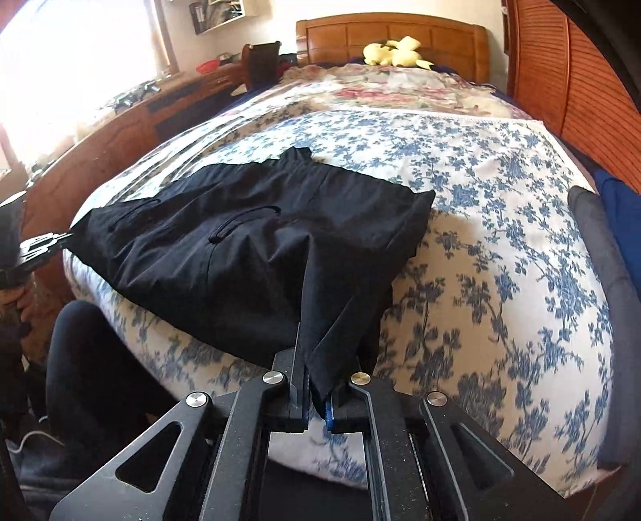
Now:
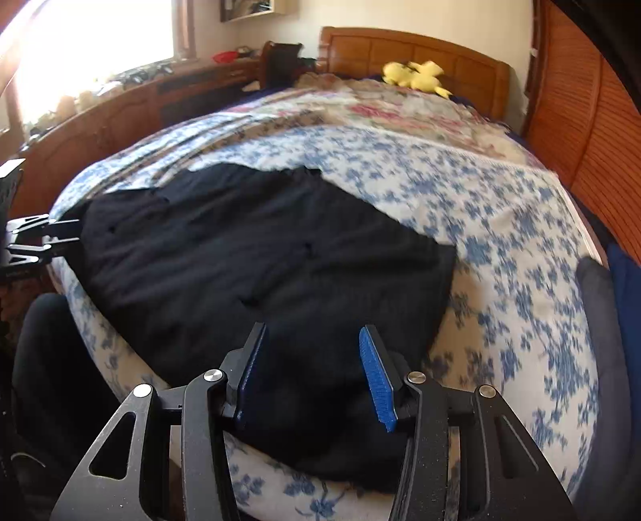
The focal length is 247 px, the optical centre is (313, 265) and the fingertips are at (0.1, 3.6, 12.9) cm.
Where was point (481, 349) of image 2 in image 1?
[474, 275]
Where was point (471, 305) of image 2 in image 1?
[460, 240]
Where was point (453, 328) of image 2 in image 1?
[442, 258]
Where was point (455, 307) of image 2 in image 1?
[444, 243]
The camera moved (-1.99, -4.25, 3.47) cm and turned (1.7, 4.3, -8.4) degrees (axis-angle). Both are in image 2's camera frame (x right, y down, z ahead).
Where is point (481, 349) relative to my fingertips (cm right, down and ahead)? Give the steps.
Same point in image 1: (474, 275)
Lens distortion: too large to triangulate
Estimated depth ~ 18.6 cm
Right of the camera ~ 16.2 cm
Down from the camera ~ 8.1 cm
Offset = (right, down, depth) - fingertips = (16.2, 8.1, 18.6) - (0.1, 3.6, 12.9) = (16.1, 4.5, 5.7) cm
Would closing now pinch that exact spot? no
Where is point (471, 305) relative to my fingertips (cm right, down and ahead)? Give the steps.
Same point in image 1: (460, 240)
Lens distortion: too large to triangulate
Estimated depth ~ 23.0 cm
Right of the camera ~ 17.5 cm
Down from the camera ~ 4.4 cm
Offset = (right, down, depth) - fingertips = (17.5, 4.4, 23.0) - (0.1, 3.6, 12.9) = (17.4, 0.8, 10.1) cm
Would closing now pinch that exact spot? no
